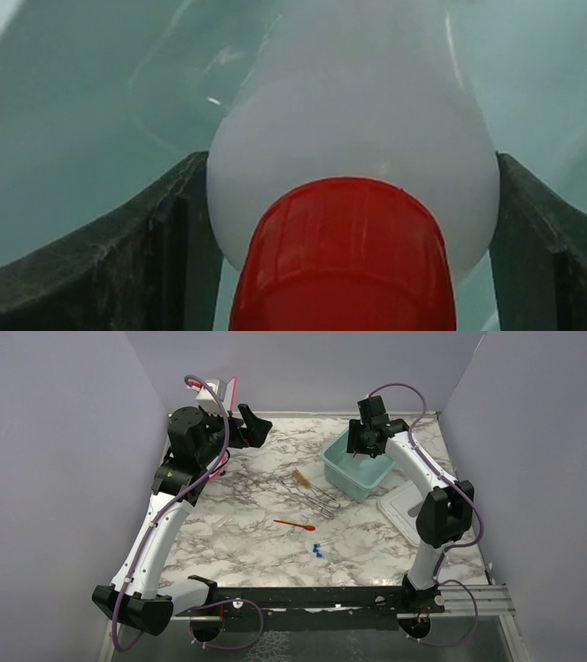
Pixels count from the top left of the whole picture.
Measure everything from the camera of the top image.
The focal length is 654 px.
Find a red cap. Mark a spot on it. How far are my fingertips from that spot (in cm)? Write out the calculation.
Where the fingertips would meet: pixel (355, 166), depth ≈ 14.9 cm
Red cap: pixel (341, 298), depth ≈ 8.5 cm
Ahead = object depth - fingertip depth = 8.5 - 14.9 = -6.4 cm
Right of the fingertips ≈ 0.0 cm
Down from the fingertips ≈ 0.9 cm
Distance = sqrt(ahead^2 + right^2 + down^2) = sqrt((-6.4)^2 + 0.0^2 + 0.9^2) = 6.5 cm
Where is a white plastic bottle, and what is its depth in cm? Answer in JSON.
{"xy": [355, 80], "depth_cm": 11.8}
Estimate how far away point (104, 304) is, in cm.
8.2
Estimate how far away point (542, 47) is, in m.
0.287
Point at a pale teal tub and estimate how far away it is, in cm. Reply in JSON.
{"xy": [24, 5], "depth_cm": 15.4}
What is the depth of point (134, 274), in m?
0.091
